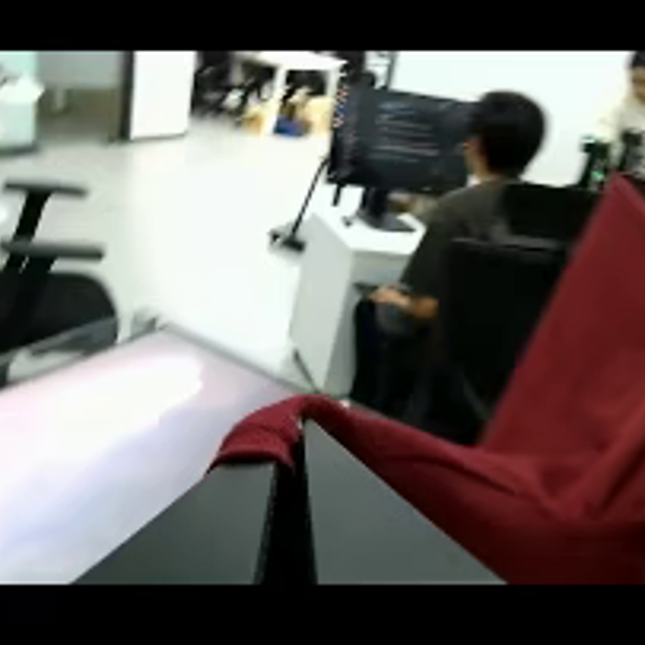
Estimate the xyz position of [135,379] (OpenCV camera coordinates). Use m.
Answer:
(-0.329, 0.101, 1.327)

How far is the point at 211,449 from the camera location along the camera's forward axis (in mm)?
1193

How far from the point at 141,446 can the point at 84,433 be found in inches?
3.52

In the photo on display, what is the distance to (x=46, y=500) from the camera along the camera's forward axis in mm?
993

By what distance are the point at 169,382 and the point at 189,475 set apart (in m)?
0.263

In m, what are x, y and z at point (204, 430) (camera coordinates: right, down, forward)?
(-0.191, 0.176, 1.236)

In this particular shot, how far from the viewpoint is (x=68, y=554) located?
0.916m

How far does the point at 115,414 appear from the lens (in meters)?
1.215

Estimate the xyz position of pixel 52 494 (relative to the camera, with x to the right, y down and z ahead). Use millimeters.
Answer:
(-363, 231, 1008)

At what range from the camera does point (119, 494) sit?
1.042m

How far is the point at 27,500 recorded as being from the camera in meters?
0.983

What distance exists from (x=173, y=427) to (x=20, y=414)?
235 millimetres

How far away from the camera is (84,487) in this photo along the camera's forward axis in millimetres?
1036

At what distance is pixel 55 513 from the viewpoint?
0.976m

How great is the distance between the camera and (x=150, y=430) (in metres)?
1.199

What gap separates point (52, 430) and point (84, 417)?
0.060 m

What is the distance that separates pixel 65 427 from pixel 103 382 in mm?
153
